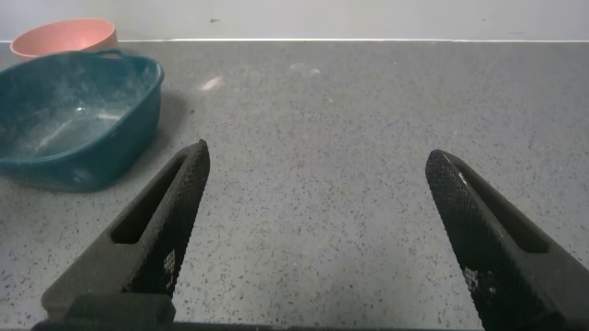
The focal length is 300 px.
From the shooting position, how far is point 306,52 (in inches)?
22.34

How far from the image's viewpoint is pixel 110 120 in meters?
0.42

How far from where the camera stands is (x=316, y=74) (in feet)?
1.66

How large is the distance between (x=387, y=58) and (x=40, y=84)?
1.776 feet

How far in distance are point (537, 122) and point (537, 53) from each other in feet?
0.80

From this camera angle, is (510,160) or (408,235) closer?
(408,235)

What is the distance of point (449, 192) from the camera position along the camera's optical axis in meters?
0.10

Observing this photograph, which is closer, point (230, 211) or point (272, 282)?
point (272, 282)

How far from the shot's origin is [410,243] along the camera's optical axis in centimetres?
28.2

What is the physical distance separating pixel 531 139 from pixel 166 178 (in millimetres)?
452

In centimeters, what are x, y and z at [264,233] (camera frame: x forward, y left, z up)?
(29.2, 2.7, -6.4)

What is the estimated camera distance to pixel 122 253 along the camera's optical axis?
0.238 ft

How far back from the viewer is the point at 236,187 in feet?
1.10

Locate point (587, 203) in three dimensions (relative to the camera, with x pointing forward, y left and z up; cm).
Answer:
(30.9, -30.8, -3.6)

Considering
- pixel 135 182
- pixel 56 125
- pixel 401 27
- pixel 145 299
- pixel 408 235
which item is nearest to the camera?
pixel 145 299

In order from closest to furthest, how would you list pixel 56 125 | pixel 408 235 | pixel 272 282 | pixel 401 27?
1. pixel 272 282
2. pixel 408 235
3. pixel 56 125
4. pixel 401 27

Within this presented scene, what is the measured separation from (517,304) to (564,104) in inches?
20.32

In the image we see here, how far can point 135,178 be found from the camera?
1.141 ft

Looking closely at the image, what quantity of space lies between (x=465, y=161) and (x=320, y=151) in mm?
173

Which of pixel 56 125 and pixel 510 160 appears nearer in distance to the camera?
pixel 510 160

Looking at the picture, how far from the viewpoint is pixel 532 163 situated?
1.151 ft

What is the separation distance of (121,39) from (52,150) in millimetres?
346

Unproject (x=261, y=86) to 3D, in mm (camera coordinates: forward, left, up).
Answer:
(484, 49, 133)
